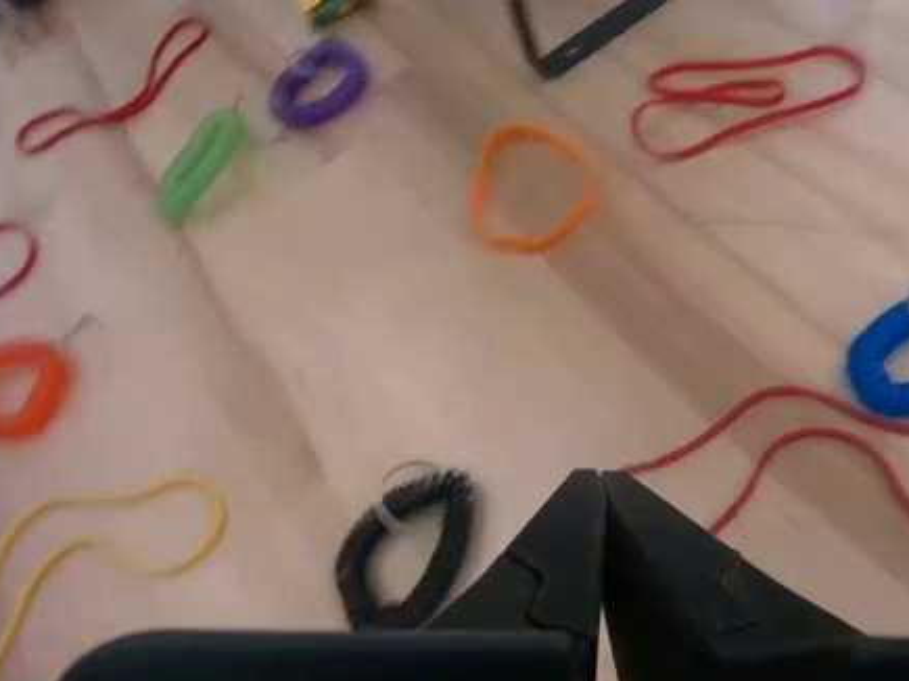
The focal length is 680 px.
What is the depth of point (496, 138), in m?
0.29
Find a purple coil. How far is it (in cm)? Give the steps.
Pixel: (329, 53)
Edge pixels: (284, 122), (355, 51)
Span in pixels = √((355 - 284)² + (122 - 51)²) = 100 px
Real span ≈ 5.1 cm
Distance from the camera = focal length · real span / span in pixels = 680 · 5.1 / 100 = 34.7 cm
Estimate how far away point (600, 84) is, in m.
0.29
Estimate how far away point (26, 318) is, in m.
0.31
